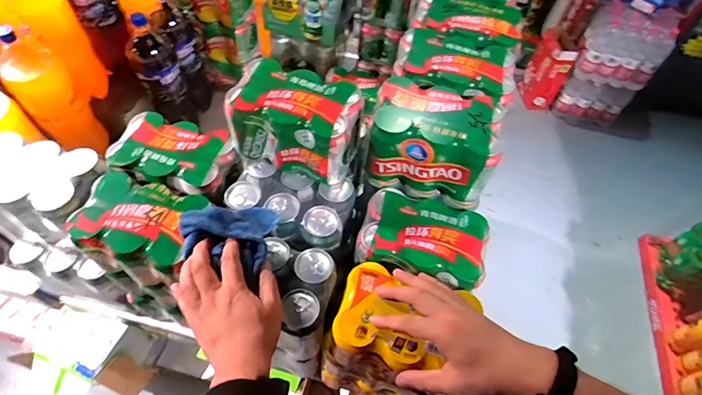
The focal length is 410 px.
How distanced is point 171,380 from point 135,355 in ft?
1.039

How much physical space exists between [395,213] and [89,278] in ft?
1.849

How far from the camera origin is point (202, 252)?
551 millimetres

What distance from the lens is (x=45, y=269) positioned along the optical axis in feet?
2.506

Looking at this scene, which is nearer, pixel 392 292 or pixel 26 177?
pixel 392 292

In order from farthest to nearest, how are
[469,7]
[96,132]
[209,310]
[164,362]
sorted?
[164,362], [96,132], [469,7], [209,310]

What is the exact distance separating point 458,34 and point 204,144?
1.601ft

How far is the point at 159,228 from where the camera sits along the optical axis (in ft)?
1.953

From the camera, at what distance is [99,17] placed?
0.924m

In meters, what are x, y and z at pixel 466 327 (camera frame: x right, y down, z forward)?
(0.136, 0.153, 0.482)

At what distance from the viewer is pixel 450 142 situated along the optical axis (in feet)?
1.905

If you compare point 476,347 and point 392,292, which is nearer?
point 476,347

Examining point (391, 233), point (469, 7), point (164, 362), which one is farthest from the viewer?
point (164, 362)

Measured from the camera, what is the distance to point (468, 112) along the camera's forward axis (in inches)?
24.05

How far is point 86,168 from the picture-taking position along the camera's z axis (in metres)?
0.664

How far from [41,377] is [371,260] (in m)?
1.686

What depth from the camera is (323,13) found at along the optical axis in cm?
109.9

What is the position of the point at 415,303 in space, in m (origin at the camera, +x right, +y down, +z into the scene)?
(0.084, 0.138, 0.531)

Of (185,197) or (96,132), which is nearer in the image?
(185,197)

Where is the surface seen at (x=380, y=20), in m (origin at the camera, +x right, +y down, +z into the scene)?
(0.083, -0.492, 1.136)

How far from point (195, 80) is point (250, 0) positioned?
265mm

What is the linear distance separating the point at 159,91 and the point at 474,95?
746 millimetres

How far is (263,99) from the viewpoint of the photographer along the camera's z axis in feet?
1.971
